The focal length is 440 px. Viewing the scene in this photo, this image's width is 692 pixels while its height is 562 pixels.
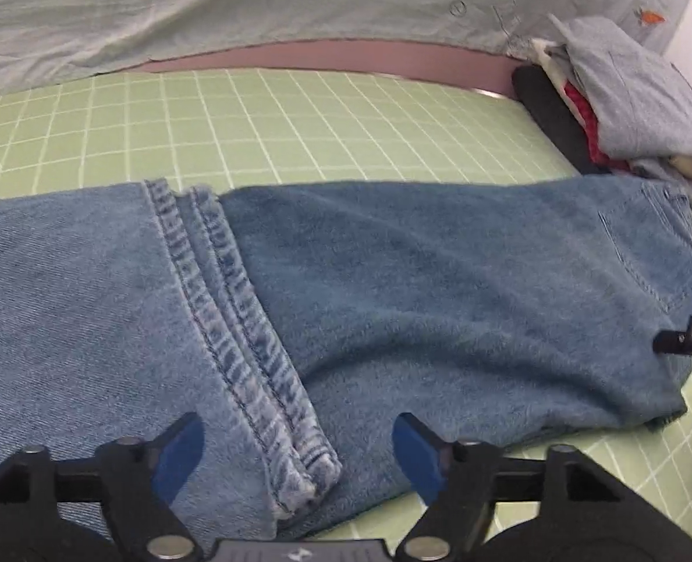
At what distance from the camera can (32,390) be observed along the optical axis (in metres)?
0.153

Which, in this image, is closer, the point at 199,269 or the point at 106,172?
the point at 199,269

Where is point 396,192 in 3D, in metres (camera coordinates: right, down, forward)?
(0.039, -0.067, 0.323)

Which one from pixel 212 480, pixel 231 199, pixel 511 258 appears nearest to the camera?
pixel 212 480

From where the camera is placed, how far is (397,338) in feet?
0.725

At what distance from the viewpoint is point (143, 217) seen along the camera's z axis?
0.222 metres

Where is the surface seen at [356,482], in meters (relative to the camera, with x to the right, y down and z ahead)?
(0.006, 0.089, 0.177)

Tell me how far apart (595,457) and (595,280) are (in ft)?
0.520

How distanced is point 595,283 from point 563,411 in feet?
0.492

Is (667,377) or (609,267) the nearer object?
(667,377)

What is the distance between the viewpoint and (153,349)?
0.606ft

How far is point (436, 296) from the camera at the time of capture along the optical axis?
10.34 inches

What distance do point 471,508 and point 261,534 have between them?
0.393ft

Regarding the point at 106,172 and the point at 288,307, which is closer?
the point at 288,307

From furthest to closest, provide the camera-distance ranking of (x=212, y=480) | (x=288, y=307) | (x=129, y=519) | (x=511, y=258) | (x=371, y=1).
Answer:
1. (x=371, y=1)
2. (x=511, y=258)
3. (x=288, y=307)
4. (x=212, y=480)
5. (x=129, y=519)

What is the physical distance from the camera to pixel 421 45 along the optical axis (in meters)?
0.585

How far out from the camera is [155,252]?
0.212 metres

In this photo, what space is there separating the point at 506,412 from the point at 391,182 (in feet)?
0.624

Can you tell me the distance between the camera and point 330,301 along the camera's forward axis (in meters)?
0.230

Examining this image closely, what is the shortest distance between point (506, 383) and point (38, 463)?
228 millimetres

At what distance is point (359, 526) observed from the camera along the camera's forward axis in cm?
17.1

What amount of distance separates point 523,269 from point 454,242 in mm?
60

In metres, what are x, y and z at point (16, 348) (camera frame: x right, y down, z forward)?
(-0.153, 0.029, 0.157)
